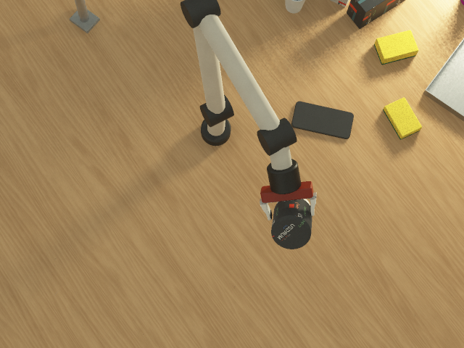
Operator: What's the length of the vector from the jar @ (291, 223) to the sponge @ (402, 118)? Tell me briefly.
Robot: About 0.59 m, straight-line.
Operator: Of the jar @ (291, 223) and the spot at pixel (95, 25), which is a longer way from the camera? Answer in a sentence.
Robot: The spot at pixel (95, 25) is farther.
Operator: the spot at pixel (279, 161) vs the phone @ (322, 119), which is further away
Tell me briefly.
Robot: Probably the phone @ (322, 119).
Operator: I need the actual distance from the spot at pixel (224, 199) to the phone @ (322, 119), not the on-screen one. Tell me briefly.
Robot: 0.35 m
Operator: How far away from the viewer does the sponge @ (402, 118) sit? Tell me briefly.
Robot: About 2.38 m.
